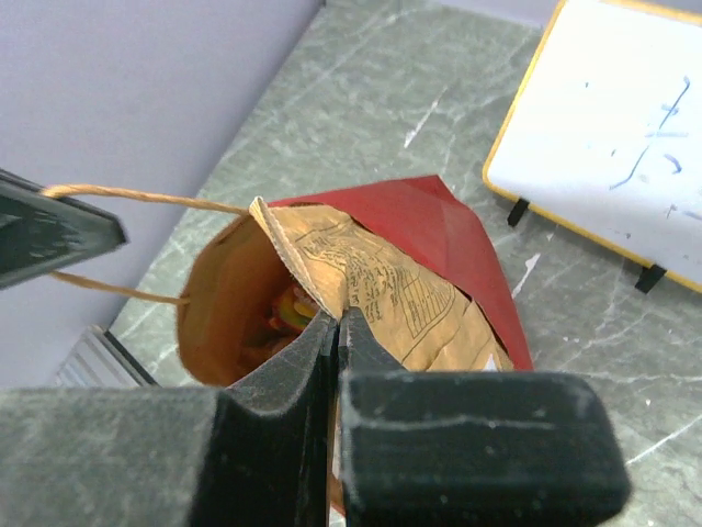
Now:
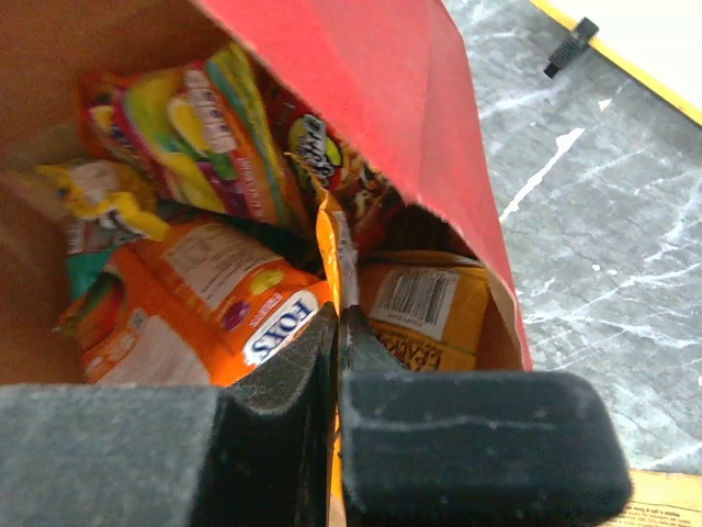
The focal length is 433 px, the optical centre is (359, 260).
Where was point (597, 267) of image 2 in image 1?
[566, 338]
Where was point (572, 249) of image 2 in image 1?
[548, 329]
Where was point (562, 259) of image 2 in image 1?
[543, 336]
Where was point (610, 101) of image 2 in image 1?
[553, 234]
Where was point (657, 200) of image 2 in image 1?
[595, 290]
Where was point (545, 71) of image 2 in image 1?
[509, 223]
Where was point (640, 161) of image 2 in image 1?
[579, 268]
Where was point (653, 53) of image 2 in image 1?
[564, 210]
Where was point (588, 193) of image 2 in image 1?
[551, 293]
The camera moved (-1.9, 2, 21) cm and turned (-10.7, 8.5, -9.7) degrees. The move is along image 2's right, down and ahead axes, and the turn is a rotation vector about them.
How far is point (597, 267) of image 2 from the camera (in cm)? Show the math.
Same point in image 1: (566, 338)
Lens distortion: small
Corrected for the turn = (566, 338) rotated by (10.7, -8.5, 9.7) degrees = (480, 280)
Parallax in x = 480 - 597 = -117 px
Pixels from centre = 480 - 359 = 121 px
Depth = (focal length × move right - pixels from centre × move ahead) / parallax = (433 × (-1.9) - 121 × 21) / (-117) = (-822.7 - 2541) / (-117) = -3363.7 / (-117) = 28.7 cm
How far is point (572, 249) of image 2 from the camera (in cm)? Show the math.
Same point in image 1: (548, 329)
Lens distortion: small
Corrected for the turn = (548, 329) rotated by (10.7, -8.5, 9.7) degrees = (467, 270)
Parallax in x = 467 - 572 = -105 px
Pixels from centre = 467 - 359 = 108 px
Depth = (focal length × move right - pixels from centre × move ahead) / parallax = (433 × (-1.9) - 108 × 21) / (-105) = (-822.7 - 2268) / (-105) = -3090.7 / (-105) = 29.4 cm
